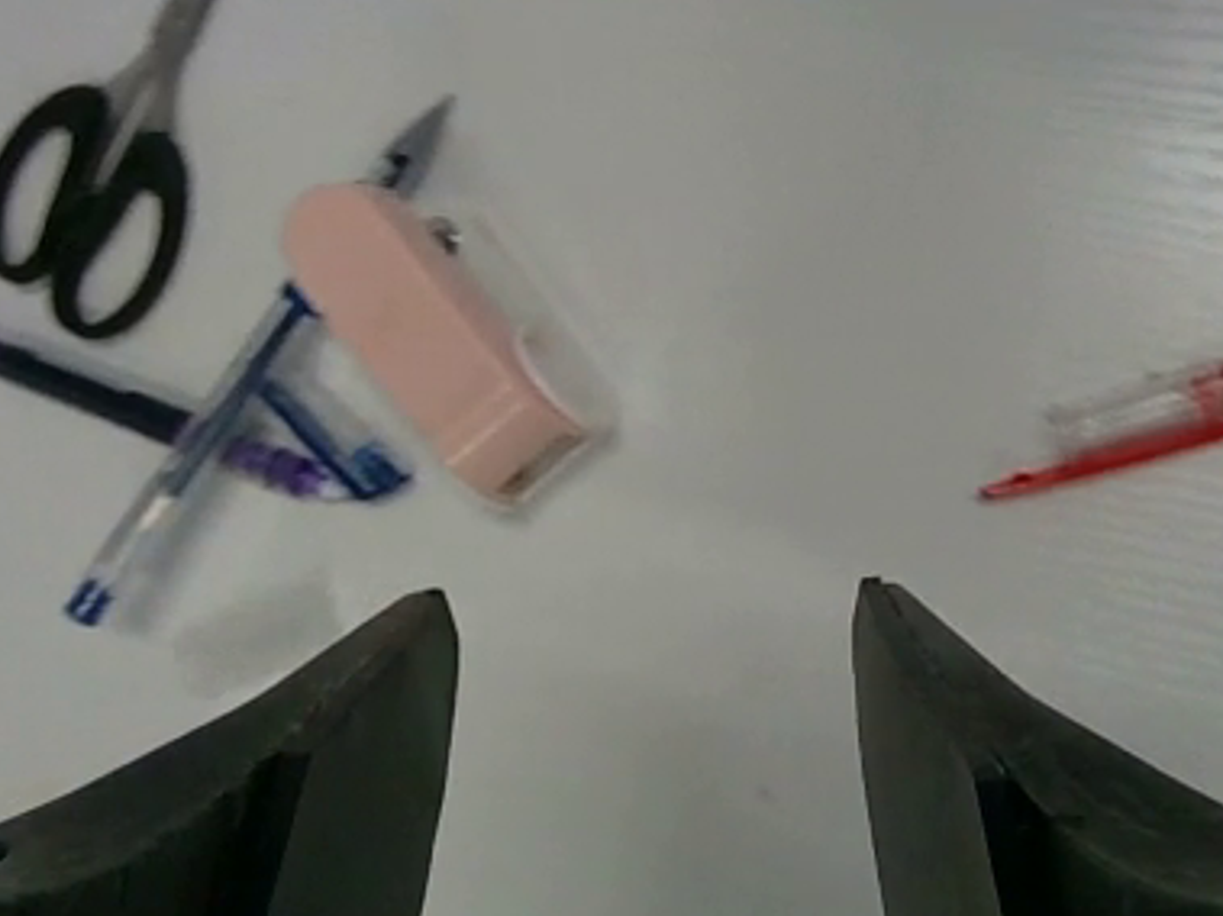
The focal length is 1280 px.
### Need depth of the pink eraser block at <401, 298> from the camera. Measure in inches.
8.8 in

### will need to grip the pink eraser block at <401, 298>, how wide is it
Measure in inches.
1.0 in

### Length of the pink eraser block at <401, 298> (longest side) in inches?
2.5 in

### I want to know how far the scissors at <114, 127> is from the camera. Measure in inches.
11.6 in

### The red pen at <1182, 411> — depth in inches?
8.3 in

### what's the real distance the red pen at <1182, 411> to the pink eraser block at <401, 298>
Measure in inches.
5.3 in

